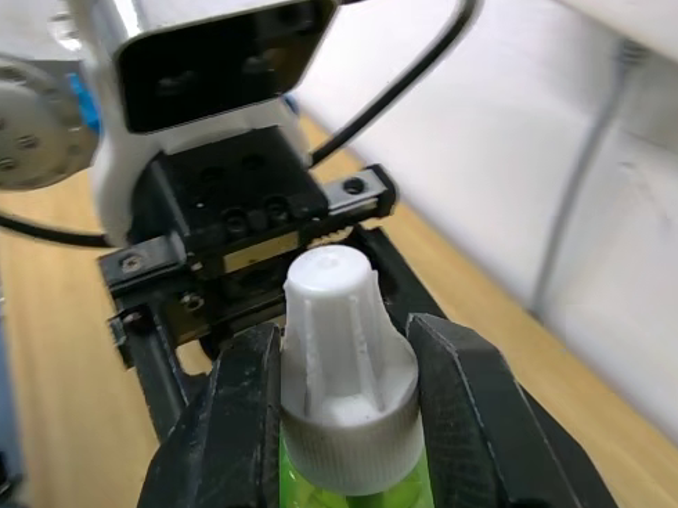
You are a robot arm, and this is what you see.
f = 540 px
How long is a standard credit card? A standard credit card is about 8.6 centimetres long.
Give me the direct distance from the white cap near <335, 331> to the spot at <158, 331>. About 60 mm.
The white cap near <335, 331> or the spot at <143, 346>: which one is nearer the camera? The white cap near <335, 331>.
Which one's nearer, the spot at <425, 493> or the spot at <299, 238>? The spot at <425, 493>.
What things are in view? Robot arm, gripper, capped bottle, cables, wooden surface, wall
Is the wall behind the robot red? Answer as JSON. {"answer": "no", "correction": "the wall is white"}
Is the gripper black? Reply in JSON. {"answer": "yes"}
